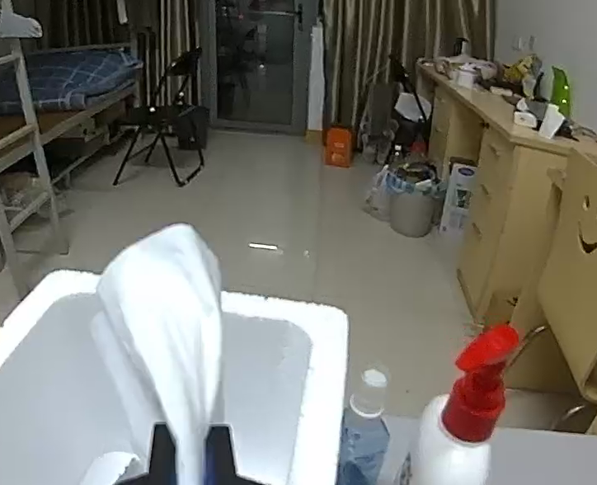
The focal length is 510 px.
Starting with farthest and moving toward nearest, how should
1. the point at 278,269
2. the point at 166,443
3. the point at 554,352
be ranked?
1. the point at 278,269
2. the point at 554,352
3. the point at 166,443

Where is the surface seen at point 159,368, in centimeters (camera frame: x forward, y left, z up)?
(12.1, 3.5, -3.2)

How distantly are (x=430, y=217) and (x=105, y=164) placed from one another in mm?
2016

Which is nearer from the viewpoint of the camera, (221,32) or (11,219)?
(11,219)

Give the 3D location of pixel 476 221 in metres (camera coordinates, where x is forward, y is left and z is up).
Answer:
(1.969, -0.725, 0.099)

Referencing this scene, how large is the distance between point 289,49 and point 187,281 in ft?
12.439

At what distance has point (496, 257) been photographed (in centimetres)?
172.8

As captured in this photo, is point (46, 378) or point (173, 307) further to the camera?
point (46, 378)

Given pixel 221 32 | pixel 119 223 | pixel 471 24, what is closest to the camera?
pixel 119 223

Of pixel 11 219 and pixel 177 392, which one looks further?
pixel 11 219

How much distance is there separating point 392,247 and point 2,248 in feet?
5.841

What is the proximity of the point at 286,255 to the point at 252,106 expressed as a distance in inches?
79.06

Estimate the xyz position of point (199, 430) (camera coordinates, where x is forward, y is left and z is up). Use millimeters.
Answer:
(108, 22, -43)

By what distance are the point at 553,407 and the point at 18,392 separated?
64.26 inches

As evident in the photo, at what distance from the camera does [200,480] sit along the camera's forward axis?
0.096m

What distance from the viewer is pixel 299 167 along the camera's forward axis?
325.0cm

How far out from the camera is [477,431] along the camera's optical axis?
0.211m

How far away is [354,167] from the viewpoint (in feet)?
11.040

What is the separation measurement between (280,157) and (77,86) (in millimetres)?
1412

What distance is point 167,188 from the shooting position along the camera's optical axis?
279.7 cm

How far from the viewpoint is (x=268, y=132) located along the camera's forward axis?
3.934 meters

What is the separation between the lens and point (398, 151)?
2.906m

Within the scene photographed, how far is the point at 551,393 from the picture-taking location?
58.45 inches
